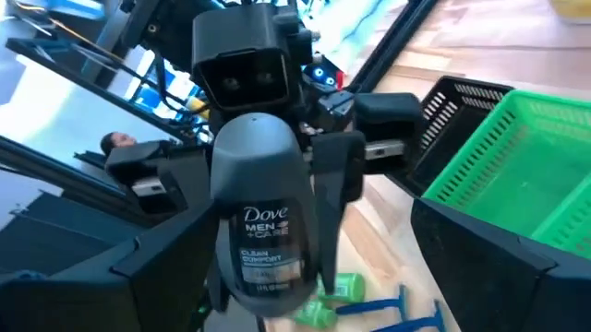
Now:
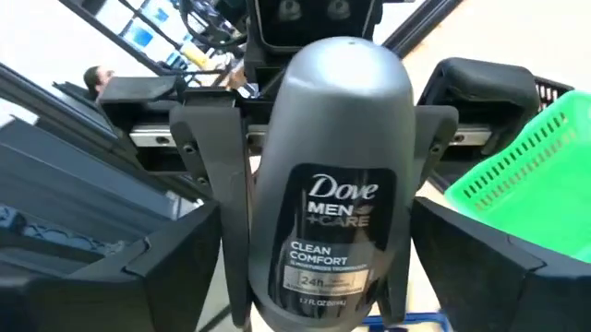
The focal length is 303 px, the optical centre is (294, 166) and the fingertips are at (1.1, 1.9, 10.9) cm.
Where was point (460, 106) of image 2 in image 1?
[369, 128]
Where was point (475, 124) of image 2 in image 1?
[388, 140]
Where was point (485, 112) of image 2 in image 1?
[393, 130]
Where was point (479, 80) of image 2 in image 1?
[376, 108]
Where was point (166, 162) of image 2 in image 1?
[161, 205]
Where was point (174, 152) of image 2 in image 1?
[166, 196]
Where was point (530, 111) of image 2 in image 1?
[419, 124]
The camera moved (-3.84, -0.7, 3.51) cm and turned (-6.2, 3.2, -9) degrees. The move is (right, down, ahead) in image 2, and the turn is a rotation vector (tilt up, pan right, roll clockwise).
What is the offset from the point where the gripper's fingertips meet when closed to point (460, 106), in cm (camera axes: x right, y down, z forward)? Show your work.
In image 1: (369, 128)
Lens distortion: small
Corrected for the turn = (369, 128) rotated by (6.2, -3.2, 9) degrees = (360, 106)
Parallax in x = 360 - 460 = -100 px
Pixels from centre = 360 - 294 = 66 px
Depth = (focal length * move right - pixels from centre * move ahead) / parallax = (303 * (-3.84) - 66 * 3.51) / (-100) = (-1163.52 - 231.66) / (-100) = -1395.18 / (-100) = 14.0 cm
Right of the camera = (x - centre x) * depth / focal length = (460 - 294) * 14.0 / 303 = 7.7 cm
Down from the camera = (y - centre y) * depth / focal length = (106 - 166) * 14.0 / 303 = -2.8 cm
From the fingertips = (right, down, depth) - fingertips = (7.7, -2.8, 14.0) - (1.1, 1.9, 10.9) = (6.6, -4.7, 3.1) cm
Between the fingers? no
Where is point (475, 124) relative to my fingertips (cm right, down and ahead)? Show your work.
In image 1: (388, 140)
Lens distortion: small
Corrected for the turn = (388, 140) rotated by (6.2, -3.2, 9) degrees = (376, 121)
Parallax in x = 376 - 475 = -99 px
Pixels from centre = 376 - 294 = 82 px
Depth = (focal length * move right - pixels from centre * move ahead) / parallax = (303 * (-3.84) - 82 * 3.51) / (-99) = (-1163.52 - 287.82) / (-99) = -1451.34 / (-99) = 14.7 cm
Right of the camera = (x - centre x) * depth / focal length = (475 - 294) * 14.7 / 303 = 8.8 cm
Down from the camera = (y - centre y) * depth / focal length = (124 - 166) * 14.7 / 303 = -2.0 cm
From the fingertips = (right, down, depth) - fingertips = (8.8, -2.0, 14.7) - (1.1, 1.9, 10.9) = (7.7, -3.9, 3.8) cm
Between the fingers? no
